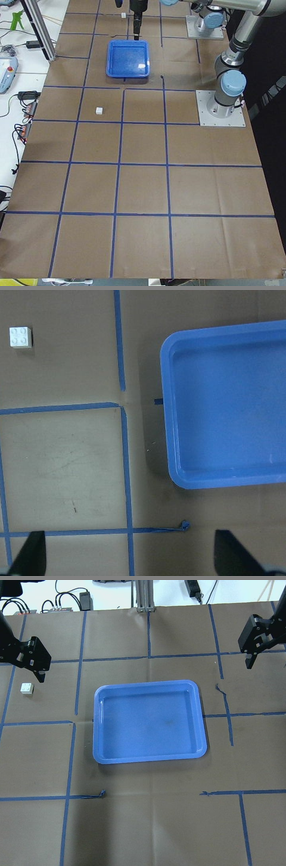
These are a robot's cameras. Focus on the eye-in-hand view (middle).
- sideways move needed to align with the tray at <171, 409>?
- right 88mm
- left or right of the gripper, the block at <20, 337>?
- left
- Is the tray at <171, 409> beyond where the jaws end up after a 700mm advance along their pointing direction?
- no
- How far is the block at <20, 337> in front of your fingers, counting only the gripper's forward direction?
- 346mm
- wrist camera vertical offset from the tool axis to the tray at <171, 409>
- up 64mm
